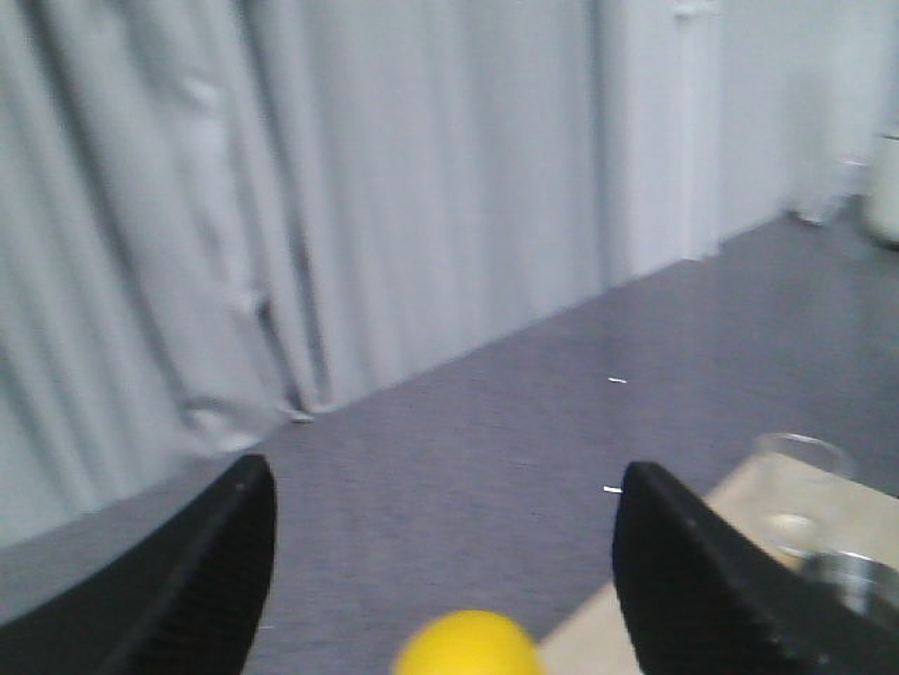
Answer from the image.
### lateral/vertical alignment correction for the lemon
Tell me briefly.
Go 1.0 cm right and 17.5 cm down.

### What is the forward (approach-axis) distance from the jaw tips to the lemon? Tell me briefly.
I'd say 13.9 cm.

